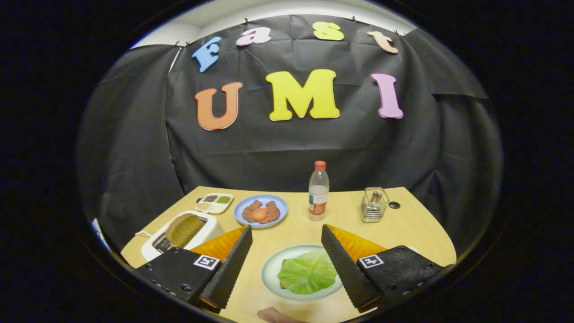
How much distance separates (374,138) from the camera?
68.0 cm

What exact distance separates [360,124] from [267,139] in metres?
0.50

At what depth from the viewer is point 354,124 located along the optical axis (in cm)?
67.1

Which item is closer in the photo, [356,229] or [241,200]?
[356,229]

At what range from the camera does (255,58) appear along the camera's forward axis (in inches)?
22.76

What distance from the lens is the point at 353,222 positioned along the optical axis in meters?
0.43

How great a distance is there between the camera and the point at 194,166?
80.8 centimetres

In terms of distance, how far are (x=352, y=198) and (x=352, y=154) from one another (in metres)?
0.28

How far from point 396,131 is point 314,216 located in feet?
2.27

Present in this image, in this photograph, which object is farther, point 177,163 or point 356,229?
point 177,163

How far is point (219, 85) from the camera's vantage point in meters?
0.64

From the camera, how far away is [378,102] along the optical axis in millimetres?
601

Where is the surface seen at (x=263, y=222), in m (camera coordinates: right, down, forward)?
(-0.095, 0.226, 0.444)

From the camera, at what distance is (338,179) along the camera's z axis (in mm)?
780

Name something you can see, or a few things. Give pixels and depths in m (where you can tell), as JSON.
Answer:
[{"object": "plate", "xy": [269, 268], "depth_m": 0.253}, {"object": "worktop", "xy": [305, 229], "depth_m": 0.428}, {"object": "lettuce leaf", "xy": [308, 272]}, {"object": "bread slice", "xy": [184, 229], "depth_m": 0.178}]

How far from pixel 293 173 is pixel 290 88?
52.8 centimetres

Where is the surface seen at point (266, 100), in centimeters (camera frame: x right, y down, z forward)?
(-12.8, -38.0, 67.9)

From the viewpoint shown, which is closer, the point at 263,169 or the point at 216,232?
the point at 216,232
